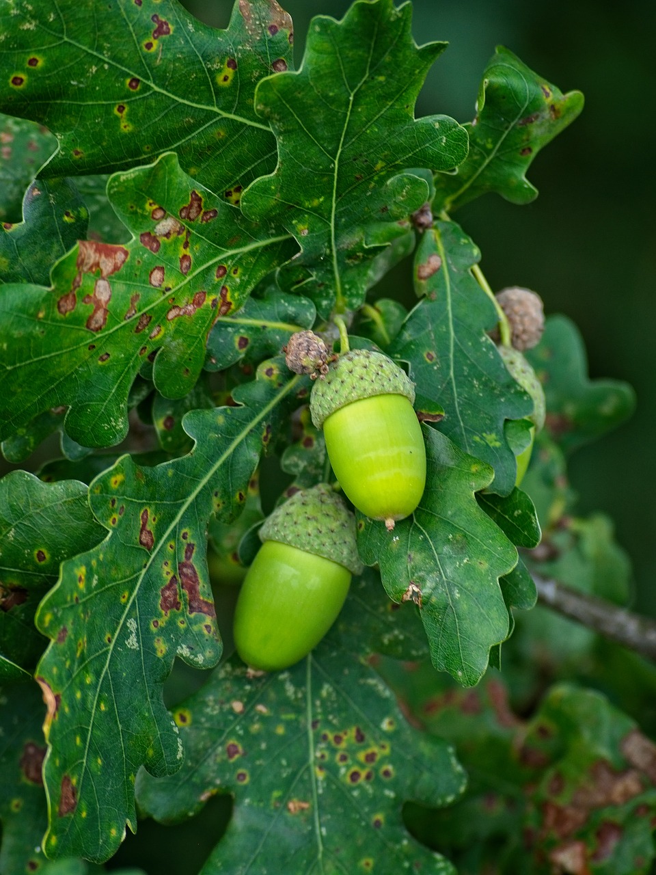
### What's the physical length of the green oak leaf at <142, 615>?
Approx. 7.8 centimeters

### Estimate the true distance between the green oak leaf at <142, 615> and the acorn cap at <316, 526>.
Approx. 3.0 centimeters

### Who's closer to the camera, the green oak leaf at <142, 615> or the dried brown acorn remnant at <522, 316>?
The green oak leaf

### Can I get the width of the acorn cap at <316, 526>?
Approx. 1.4 centimeters

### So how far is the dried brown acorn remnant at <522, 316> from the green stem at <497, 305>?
Approx. 1.3 centimeters

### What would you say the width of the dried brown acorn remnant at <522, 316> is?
Approx. 1.0 centimeters

